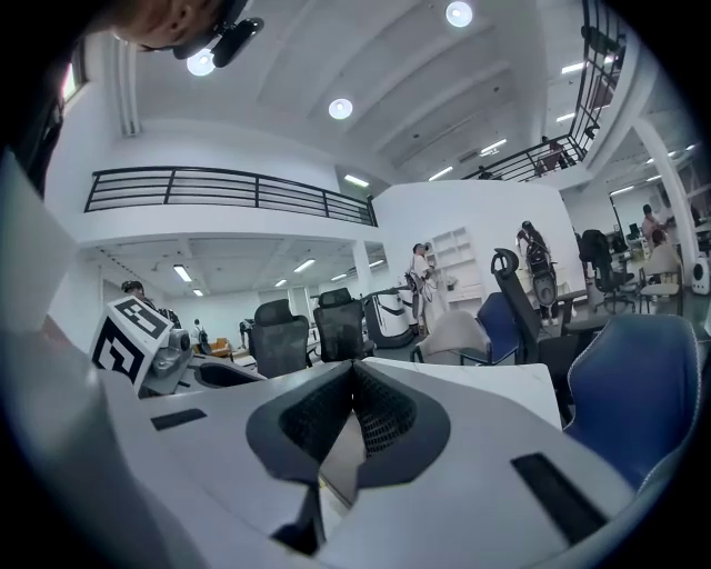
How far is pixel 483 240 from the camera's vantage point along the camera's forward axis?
100.44 inches

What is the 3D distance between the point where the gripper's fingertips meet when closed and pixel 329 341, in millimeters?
1590

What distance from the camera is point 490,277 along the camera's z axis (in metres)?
2.510

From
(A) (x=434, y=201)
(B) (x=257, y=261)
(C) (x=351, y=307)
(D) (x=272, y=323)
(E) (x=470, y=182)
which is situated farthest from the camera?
(B) (x=257, y=261)

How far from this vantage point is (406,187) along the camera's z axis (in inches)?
141.32

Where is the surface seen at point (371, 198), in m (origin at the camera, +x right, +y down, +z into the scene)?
(0.430, -2.361, 4.523)

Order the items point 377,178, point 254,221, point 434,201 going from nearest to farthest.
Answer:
1. point 254,221
2. point 434,201
3. point 377,178

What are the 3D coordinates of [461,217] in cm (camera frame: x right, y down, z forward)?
(200.9, -121.2, 279.6)

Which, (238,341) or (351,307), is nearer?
(351,307)

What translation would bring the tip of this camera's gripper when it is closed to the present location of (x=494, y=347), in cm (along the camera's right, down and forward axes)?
(106.9, 46.1, 91.7)

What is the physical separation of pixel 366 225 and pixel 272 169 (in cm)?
244.3

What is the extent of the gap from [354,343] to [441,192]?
131.76 inches

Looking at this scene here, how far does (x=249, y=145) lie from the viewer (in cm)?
257.3

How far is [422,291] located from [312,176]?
3528mm

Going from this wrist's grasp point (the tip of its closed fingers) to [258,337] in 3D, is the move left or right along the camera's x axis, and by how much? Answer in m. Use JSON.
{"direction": "left", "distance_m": 0.697}

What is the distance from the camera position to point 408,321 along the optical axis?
3061 mm

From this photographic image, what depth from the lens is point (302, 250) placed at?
411.4 cm

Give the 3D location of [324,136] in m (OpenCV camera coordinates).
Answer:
(-0.872, -3.979, 3.737)

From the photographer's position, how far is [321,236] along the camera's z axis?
3.083m

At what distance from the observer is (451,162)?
210.60 inches

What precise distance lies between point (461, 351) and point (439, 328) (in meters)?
0.318

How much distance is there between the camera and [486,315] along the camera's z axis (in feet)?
3.988

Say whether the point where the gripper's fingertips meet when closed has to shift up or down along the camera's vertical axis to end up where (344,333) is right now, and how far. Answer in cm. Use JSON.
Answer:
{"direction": "down", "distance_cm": 46.1}

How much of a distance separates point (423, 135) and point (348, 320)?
6.238 m

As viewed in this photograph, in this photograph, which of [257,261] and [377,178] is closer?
[257,261]

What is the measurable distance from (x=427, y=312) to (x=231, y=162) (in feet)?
14.779
